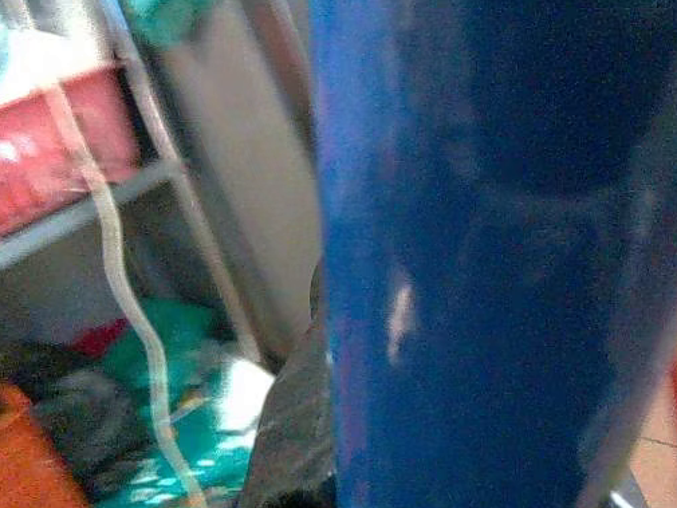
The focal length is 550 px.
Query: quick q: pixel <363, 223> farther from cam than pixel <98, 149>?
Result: Nope.
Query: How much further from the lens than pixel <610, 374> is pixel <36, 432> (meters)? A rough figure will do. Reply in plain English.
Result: 0.57 m, approximately.
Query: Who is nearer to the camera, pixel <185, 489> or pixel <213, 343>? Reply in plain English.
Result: That's pixel <185, 489>.
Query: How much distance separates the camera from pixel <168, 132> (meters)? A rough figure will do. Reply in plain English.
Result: Its depth is about 0.73 m.
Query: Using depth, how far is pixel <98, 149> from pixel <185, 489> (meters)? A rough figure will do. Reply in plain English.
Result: Around 0.43 m.
